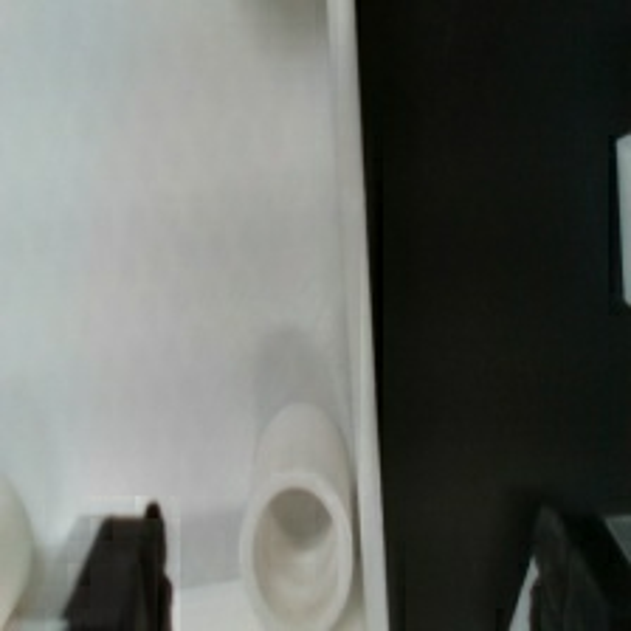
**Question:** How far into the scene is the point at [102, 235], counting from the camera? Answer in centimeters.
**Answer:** 14.3 cm

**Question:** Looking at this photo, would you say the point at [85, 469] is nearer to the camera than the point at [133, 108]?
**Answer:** no

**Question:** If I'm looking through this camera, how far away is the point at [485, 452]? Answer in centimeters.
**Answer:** 15.5 cm

